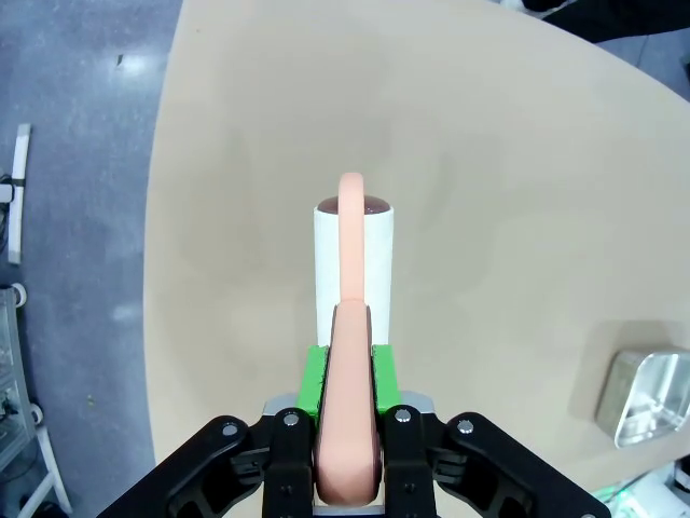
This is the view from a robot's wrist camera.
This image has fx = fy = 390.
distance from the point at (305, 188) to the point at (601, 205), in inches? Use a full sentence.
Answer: A straight line from the point at (305, 188) to the point at (601, 205) would be 12.6 in long.
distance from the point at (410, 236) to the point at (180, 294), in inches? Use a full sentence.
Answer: A straight line from the point at (410, 236) to the point at (180, 294) would be 8.2 in long.
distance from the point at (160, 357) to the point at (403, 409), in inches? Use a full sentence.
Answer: A straight line from the point at (160, 357) to the point at (403, 409) would be 11.3 in long.
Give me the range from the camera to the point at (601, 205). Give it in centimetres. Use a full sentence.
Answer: The range from the camera to the point at (601, 205) is 36.7 cm.
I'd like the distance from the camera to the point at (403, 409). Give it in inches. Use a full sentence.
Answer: From where the picture was taken, the point at (403, 409) is about 4.4 in away.
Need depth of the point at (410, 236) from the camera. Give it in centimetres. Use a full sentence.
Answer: The point at (410, 236) lies at roughly 34.3 cm from the camera.
